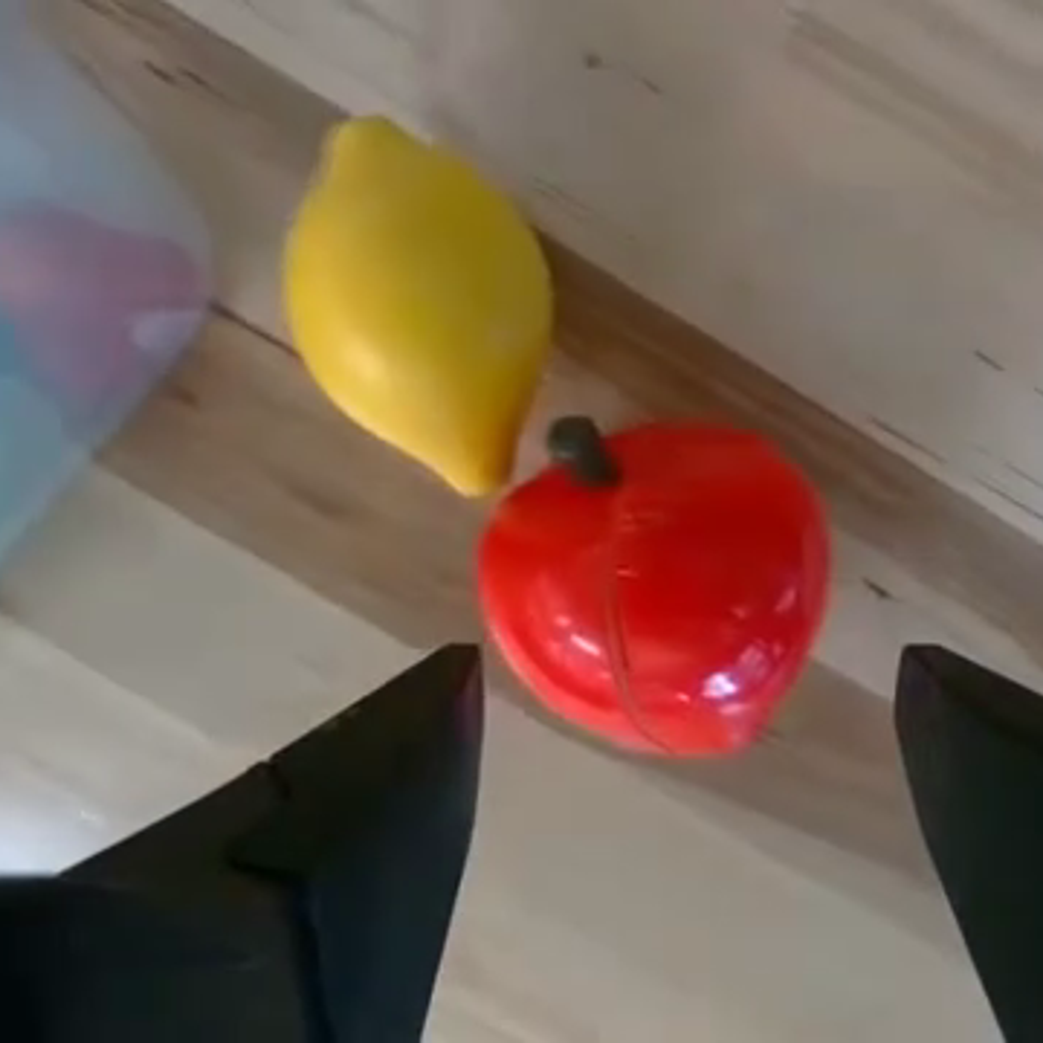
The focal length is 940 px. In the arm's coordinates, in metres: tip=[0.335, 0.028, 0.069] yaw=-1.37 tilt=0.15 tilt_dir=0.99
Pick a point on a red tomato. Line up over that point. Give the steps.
Red tomato: pixel (653, 566)
Spot straight below the gripper: (716, 595)
Offset right in the picture: about -0.009 m
Offset up in the picture: about 0.005 m
Picture right, in the arm's axes = (cos(yaw), sin(yaw)) = (cos(-1.37), sin(-1.37)) = (0.199, -0.980)
Picture up, in the arm's axes = (-sin(yaw), cos(yaw)) = (0.980, 0.199)
Move = offset right * picture right + offset up * picture up = -0.009 * (0.199, -0.980) + 0.005 * (0.980, 0.199) = (0.003, 0.010) m
New position = tip + move = (0.335, 0.028) + (0.003, 0.010) = (0.338, 0.038) m
Distance to move = sqrt(0.003^2 + 0.010^2) = 0.010 m
Lined up before moving (within 0.02 m)? 0.010 < 0.02, so yes
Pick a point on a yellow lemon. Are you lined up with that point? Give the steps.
Yellow lemon: pixel (415, 262)
Spot straight below the gripper: (716, 595)
Offset right in the picture: about -0.047 m
Offset up in the picture: about 0.050 m
Picture right, in the arm's axes = (cos(yaw), sin(yaw)) = (cos(-1.37), sin(-1.37)) = (0.199, -0.980)
Picture up, in the arm's axes = (-sin(yaw), cos(yaw)) = (0.980, 0.199)
Move = offset right * picture right + offset up * picture up = -0.047 * (0.199, -0.980) + 0.050 * (0.980, 0.199) = (0.040, 0.056) m
New position = tip + move = (0.335, 0.028) + (0.040, 0.056) = (0.375, 0.084) m
Distance to move = sqrt(0.040^2 + 0.056^2) = 0.069 m
Lined up (within 0.02 m)? 0.069 >= 0.02, so no
